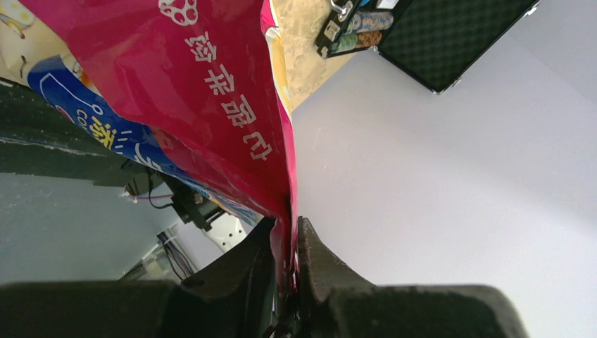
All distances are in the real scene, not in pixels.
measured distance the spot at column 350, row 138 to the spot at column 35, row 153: 0.637 metres
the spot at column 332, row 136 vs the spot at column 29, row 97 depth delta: 0.516 metres
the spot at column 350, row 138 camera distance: 0.808 metres
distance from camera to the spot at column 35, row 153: 0.351 metres
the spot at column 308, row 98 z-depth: 0.838 metres
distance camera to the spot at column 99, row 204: 0.524 metres
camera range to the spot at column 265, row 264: 0.098 metres
